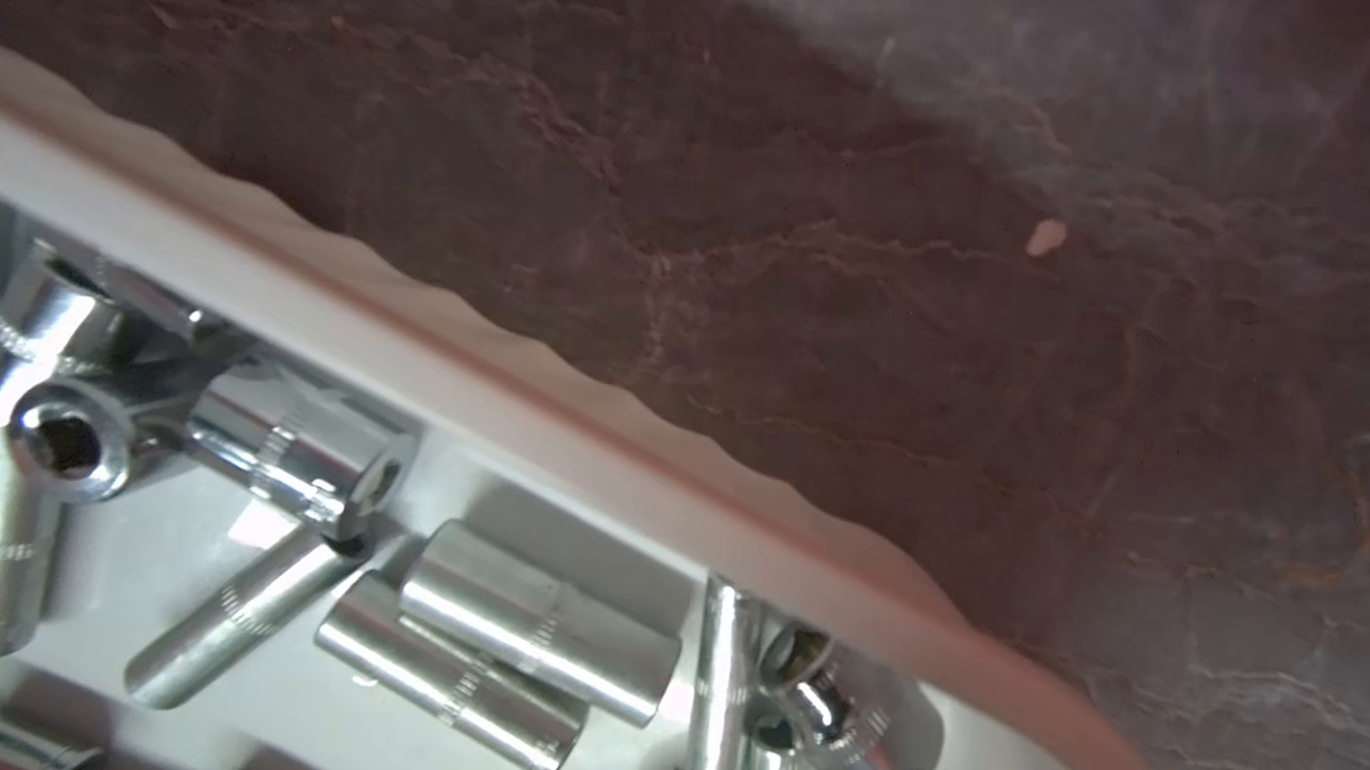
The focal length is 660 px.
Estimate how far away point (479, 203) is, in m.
0.11
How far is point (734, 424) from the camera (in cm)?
12.3
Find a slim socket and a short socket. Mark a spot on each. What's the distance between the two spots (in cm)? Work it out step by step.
Slim socket: pixel (475, 593), depth ≈ 11.8 cm
Short socket: pixel (514, 714), depth ≈ 12.4 cm
Difference in the image plane ≈ 2.3 cm
Depth difference = 12.4 − 11.8 = 0.6 cm
Straight-line distance = √(difference in the image plane² + depth difference²) = √(2.3² + 0.6²) = 2.4 cm
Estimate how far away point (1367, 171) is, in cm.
11.9
